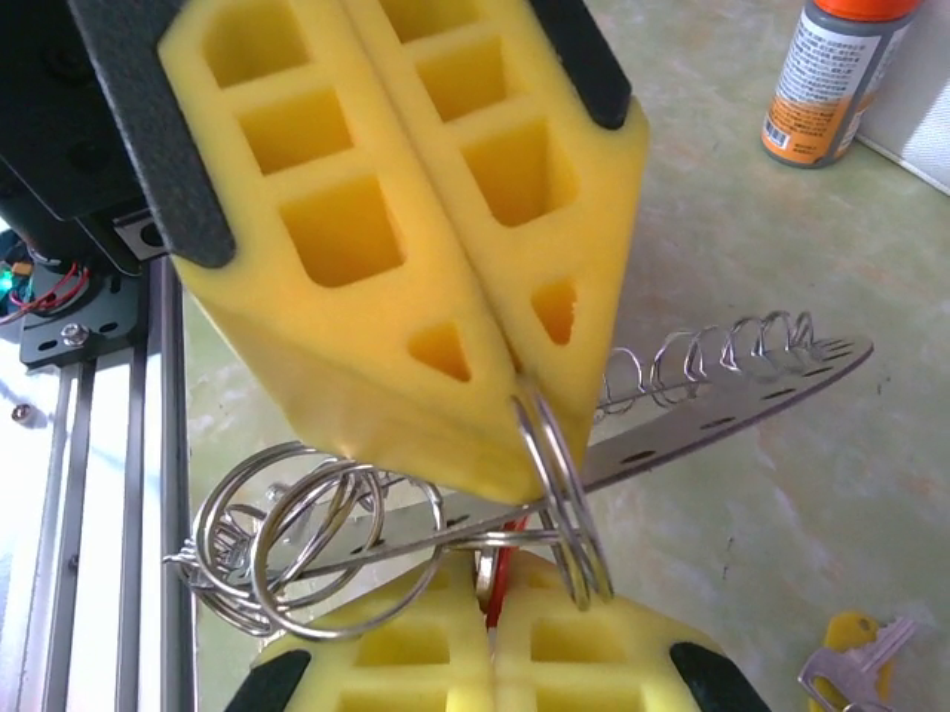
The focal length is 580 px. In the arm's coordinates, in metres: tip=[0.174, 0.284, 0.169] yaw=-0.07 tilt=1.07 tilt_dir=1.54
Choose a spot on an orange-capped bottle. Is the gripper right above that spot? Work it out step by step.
Orange-capped bottle: pixel (846, 40)
Spot straight below the gripper: (490, 583)
Gap right in the image ≈ 0.187 m
Gap up in the image ≈ 0.280 m
Image right, in the arm's axes = (cos(yaw), sin(yaw)) = (cos(-0.07), sin(-0.07)) = (0.998, -0.070)
Image up, in the arm's axes = (-sin(yaw), cos(yaw)) = (0.070, 0.998)
Move = gap right × image right + gap up × image up = 0.187 × (0.998, -0.070) + 0.280 × (0.070, 0.998) = (0.206, 0.266) m
Target = tip + move = (0.174, 0.284) + (0.206, 0.266) = (0.380, 0.550) m
Length of the move = √(0.206² + 0.266²) = 0.336 m
Lined up (within 0.02 m)? 0.336 ≥ 0.02, so no
